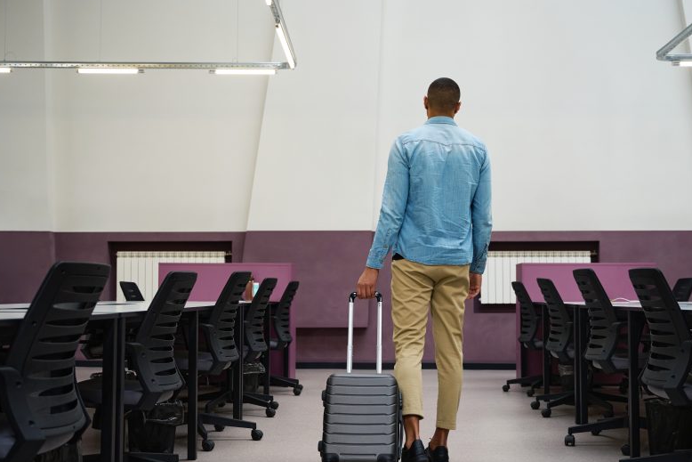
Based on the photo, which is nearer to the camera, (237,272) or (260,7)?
(237,272)

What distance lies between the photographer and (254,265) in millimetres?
7350

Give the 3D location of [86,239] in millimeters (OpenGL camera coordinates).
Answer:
(-3049, -105, -8931)

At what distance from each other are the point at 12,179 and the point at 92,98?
133cm

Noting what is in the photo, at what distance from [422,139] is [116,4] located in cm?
694

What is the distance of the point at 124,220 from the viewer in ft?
29.3

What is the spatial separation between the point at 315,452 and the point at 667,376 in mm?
1805

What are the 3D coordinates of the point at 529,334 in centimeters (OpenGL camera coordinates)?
(151, -85, -611)

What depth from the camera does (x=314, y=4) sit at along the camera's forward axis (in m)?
8.50

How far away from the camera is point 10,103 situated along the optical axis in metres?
8.90

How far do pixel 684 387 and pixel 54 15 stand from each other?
8.49 m

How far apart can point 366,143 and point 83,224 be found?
349 centimetres

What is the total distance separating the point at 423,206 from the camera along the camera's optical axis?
10.7 ft

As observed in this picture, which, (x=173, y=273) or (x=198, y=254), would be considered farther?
(x=198, y=254)

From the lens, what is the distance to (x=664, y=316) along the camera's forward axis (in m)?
3.17

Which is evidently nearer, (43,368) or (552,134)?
(43,368)

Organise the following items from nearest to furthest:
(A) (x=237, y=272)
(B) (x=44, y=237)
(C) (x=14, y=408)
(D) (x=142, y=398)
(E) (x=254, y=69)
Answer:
(C) (x=14, y=408) → (D) (x=142, y=398) → (A) (x=237, y=272) → (E) (x=254, y=69) → (B) (x=44, y=237)

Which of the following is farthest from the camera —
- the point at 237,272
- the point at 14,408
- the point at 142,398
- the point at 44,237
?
the point at 44,237

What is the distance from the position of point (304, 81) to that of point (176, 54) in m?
1.65

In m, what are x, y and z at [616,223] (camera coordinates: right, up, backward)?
(3.11, 0.08, -8.48)

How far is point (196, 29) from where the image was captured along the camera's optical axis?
8976mm

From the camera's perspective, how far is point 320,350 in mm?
8427

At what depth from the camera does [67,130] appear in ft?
29.6
